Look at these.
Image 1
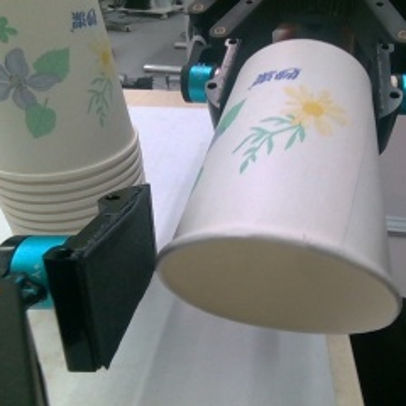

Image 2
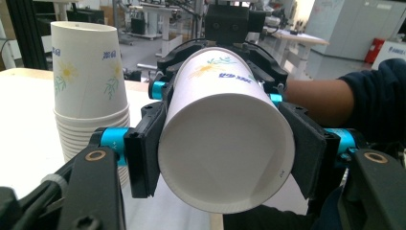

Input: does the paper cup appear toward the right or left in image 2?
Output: left
